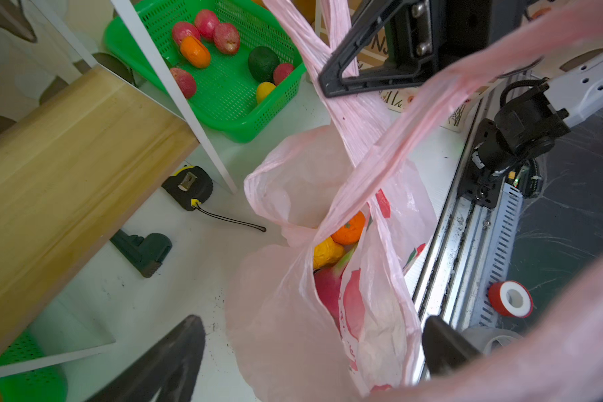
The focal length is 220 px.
> If the image were rotated by four quarter turns, would the tape measure seen at (x=188, y=188) sit on the right or left?
Left.
> Which side of the yellow pear-like fruit seen at (x=326, y=252), right or left in the camera view, faces away from the tape measure seen at (x=188, y=188)?
Right.
